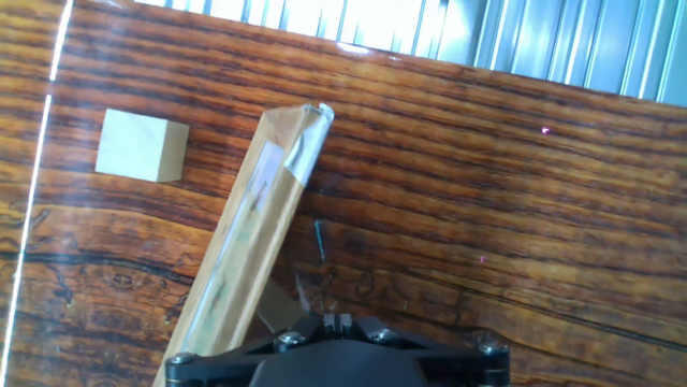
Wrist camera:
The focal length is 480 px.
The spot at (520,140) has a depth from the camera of 506 mm.
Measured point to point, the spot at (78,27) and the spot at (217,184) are 212 mm apart.
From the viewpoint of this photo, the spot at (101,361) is 515 mm away.
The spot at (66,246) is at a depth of 510 mm.
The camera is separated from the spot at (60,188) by 508 mm.
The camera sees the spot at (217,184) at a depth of 509 mm.
